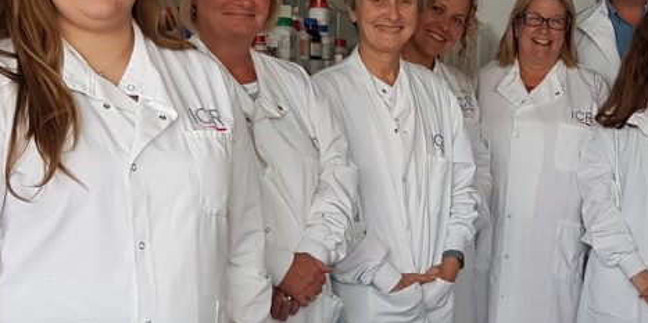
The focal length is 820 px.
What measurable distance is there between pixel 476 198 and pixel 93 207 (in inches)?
47.9

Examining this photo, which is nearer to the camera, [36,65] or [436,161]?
[36,65]

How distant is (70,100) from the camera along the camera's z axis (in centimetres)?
110

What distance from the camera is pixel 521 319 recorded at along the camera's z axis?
248cm

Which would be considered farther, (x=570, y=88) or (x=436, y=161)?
(x=570, y=88)

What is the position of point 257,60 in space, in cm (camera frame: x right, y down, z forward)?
(-15, -23, 186)

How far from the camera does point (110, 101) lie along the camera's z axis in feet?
3.72

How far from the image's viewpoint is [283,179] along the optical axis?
5.80 feet

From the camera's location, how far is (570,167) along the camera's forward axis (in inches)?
94.5

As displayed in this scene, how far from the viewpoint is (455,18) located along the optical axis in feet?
8.50

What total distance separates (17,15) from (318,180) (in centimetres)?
84

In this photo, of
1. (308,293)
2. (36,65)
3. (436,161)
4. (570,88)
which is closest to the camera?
(36,65)

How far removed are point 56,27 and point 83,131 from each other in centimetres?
15

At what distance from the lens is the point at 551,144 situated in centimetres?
242

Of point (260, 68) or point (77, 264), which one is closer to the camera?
point (77, 264)

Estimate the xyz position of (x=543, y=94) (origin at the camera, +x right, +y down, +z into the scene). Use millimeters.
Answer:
(670, -203, 2438)

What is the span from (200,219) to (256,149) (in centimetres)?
57

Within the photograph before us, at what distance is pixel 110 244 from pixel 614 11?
2168 millimetres

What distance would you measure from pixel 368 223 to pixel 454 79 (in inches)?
30.6

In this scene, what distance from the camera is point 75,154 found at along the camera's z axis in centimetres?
110

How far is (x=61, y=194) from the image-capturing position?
3.56 feet

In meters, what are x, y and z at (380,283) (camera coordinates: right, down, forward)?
(0.14, 0.29, 1.94)

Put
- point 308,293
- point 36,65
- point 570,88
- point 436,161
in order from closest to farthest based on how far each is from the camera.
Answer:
point 36,65 < point 308,293 < point 436,161 < point 570,88
